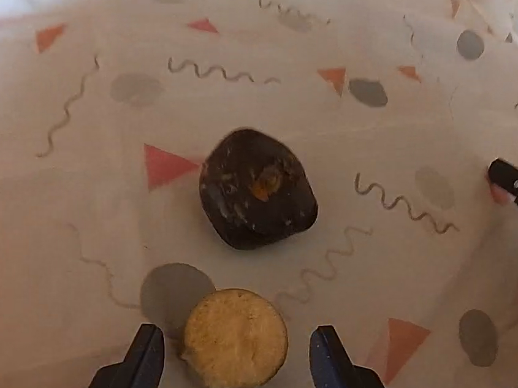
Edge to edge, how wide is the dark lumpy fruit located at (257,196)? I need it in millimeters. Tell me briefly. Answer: The physical width of the dark lumpy fruit located at (257,196) comes out to 45 millimeters.
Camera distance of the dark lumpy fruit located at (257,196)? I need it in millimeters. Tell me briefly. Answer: The dark lumpy fruit located at (257,196) lies at roughly 143 millimeters from the camera.
